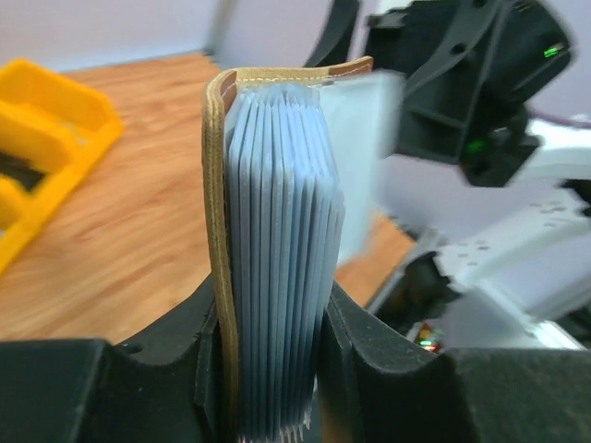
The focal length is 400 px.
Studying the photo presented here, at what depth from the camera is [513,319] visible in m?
0.87

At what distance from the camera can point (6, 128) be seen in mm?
543

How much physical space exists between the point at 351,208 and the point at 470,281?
49.2cm

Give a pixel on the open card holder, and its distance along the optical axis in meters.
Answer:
(280,212), 0.073 meters

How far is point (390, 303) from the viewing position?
2.274ft

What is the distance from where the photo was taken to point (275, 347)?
8.8cm

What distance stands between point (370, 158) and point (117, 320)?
45.6 centimetres

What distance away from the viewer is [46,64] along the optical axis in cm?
72.6

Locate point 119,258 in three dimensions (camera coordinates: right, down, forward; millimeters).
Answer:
(-250, 53, 554)

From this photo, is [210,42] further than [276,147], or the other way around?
[210,42]

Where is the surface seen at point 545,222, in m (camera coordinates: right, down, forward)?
(0.327, 0.002, 0.530)

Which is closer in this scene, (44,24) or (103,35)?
(44,24)

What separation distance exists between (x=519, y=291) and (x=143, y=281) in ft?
2.56

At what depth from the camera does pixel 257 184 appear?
0.07m

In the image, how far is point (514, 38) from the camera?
0.956ft

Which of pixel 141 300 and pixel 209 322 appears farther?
pixel 141 300

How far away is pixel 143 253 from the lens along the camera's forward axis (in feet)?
1.89

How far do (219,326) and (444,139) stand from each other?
0.671 ft
